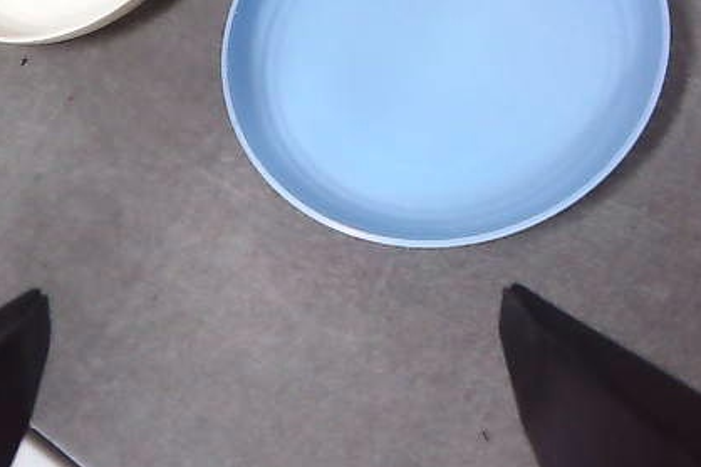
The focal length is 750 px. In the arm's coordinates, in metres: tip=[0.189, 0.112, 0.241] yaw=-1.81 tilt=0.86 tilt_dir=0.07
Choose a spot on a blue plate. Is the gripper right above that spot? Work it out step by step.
Blue plate: at (448, 49)
Where the gripper would land: (450, 415)
Offset right in the picture ≈ 0.016 m
Offset up in the picture ≈ 0.162 m
Picture right, in the arm's axes = (cos(yaw), sin(yaw)) = (cos(-1.81), sin(-1.81)) = (-0.237, -0.972)
Picture up, in the arm's axes = (-sin(yaw), cos(yaw)) = (0.972, -0.237)
Move = offset right × picture right + offset up × picture up = 0.016 × (-0.237, -0.972) + 0.162 × (0.972, -0.237) = (0.154, -0.054) m
New position = tip + move = (0.189, 0.112) + (0.154, -0.054) = (0.343, 0.058) m
Length of the move = √(0.154² + (-0.054)²) = 0.163 m
Lined up (within 0.02 m)? 0.163 ≥ 0.02, so no
